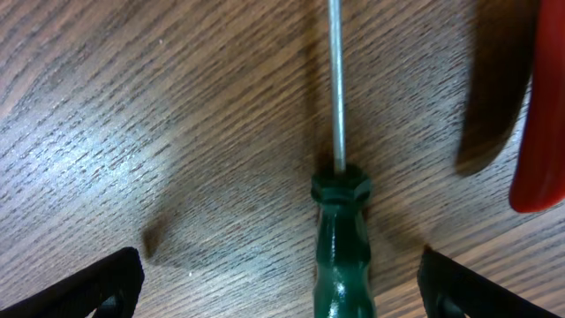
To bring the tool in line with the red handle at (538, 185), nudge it right.
